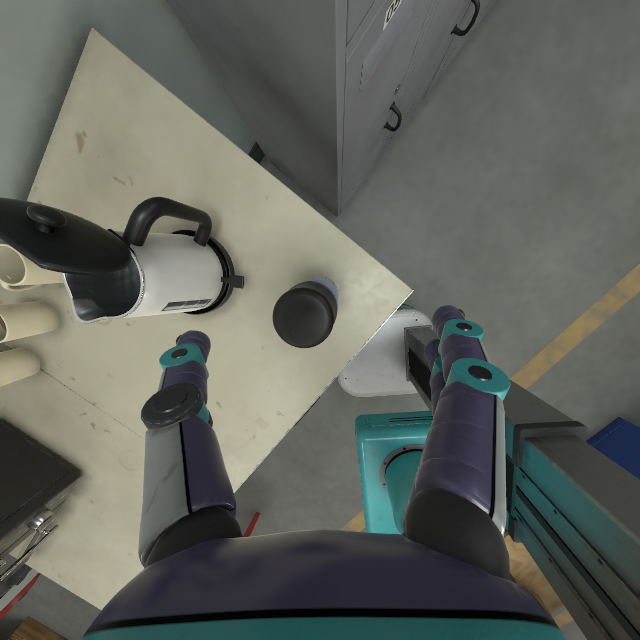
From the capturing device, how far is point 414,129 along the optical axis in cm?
109.7

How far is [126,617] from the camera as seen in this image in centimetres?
3.0

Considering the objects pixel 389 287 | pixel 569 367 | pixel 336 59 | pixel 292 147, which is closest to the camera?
pixel 336 59

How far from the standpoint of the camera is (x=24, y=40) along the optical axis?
391 mm

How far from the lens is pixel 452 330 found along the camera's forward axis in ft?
0.292

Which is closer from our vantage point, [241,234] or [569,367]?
[241,234]

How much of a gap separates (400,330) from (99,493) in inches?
47.51

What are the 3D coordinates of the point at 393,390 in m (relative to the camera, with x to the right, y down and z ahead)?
(0.367, 0.352, 1.134)

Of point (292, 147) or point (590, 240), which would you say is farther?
point (590, 240)

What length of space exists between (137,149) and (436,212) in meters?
1.215

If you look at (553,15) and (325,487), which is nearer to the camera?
(553,15)

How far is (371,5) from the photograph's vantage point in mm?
284

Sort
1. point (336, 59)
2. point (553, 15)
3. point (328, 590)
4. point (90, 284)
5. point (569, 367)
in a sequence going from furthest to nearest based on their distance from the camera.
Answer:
1. point (569, 367)
2. point (553, 15)
3. point (90, 284)
4. point (336, 59)
5. point (328, 590)

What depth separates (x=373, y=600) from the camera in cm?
2.8

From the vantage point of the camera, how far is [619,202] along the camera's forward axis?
1094 millimetres

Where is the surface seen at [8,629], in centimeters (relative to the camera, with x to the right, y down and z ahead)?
(-312.2, 310.2, 227.7)

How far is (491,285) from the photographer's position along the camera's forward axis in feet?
4.006

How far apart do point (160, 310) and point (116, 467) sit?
2.046 ft

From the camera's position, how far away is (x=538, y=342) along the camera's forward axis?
1.266m

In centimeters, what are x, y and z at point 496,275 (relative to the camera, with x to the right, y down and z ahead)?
(93.9, -23.7, 120.8)

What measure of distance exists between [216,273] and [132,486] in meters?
0.710

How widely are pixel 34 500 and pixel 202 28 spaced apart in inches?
45.48

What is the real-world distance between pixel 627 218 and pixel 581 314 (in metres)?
0.487
